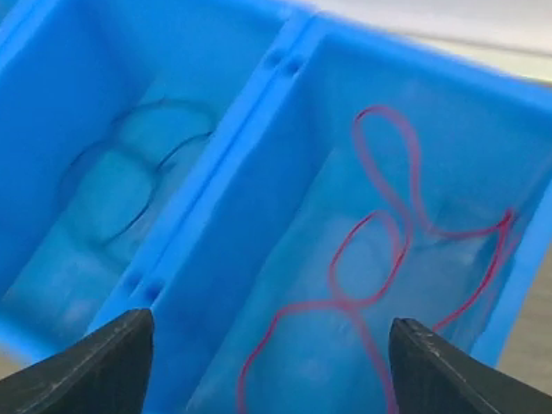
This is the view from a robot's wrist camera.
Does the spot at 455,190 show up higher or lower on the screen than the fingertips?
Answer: In the 2D image, the spot at 455,190 appears higher than the fingertips.
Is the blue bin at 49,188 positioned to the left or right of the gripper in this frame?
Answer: Measured against the claw, the blue bin at 49,188 lies left.
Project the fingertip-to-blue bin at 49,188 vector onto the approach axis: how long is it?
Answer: The fingertips would draw level with the blue bin at 49,188 after a forward move of 191mm.
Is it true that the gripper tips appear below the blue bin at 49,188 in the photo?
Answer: Yes.
